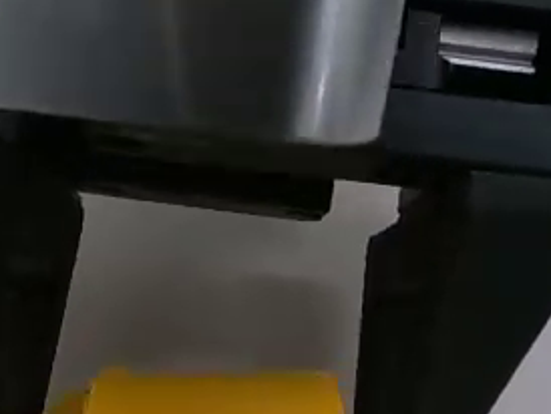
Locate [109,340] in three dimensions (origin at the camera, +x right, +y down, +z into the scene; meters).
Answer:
(-0.037, 0.030, 0.171)

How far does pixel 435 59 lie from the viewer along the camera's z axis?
0.11 m

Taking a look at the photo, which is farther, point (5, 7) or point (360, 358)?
point (360, 358)

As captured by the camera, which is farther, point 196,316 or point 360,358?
point 196,316

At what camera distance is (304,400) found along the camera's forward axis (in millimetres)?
100

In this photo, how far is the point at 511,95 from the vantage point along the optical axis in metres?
0.12

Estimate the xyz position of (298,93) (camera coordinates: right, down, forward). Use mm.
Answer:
(1, -7, 55)

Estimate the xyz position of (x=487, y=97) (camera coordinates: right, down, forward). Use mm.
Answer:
(31, -15, 120)

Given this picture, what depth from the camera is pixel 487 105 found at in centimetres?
10.8

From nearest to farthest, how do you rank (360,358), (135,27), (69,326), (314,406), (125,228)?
(135,27)
(314,406)
(360,358)
(69,326)
(125,228)

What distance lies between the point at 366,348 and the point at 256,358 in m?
0.05

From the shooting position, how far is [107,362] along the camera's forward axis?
0.17 meters

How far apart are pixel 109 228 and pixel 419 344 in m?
0.10

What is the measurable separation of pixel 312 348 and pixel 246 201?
46 millimetres

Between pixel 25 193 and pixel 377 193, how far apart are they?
113 millimetres

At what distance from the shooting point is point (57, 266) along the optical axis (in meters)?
0.14

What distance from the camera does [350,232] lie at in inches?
7.87

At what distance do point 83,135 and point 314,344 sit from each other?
0.07 m

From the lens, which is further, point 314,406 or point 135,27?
point 314,406

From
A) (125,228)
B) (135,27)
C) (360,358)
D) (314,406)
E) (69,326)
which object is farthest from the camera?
(125,228)

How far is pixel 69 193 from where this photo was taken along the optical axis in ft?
0.45

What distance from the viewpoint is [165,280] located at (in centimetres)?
18.4
